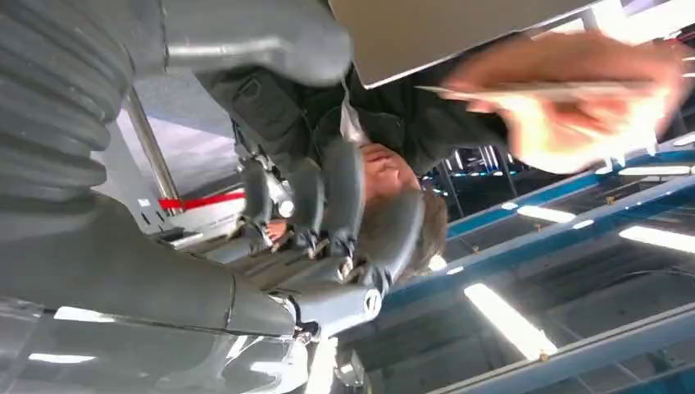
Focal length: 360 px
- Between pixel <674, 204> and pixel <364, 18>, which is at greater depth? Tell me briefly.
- Farther: pixel <674, 204>
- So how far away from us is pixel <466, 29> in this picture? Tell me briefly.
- 29.7 centimetres, roughly.
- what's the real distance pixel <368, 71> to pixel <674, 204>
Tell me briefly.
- ~498.4 centimetres
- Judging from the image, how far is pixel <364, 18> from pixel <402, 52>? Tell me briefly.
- Around 4.7 centimetres.
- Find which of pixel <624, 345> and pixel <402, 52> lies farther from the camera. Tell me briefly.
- pixel <624, 345>
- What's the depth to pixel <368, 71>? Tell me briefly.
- 29.8 centimetres from the camera.
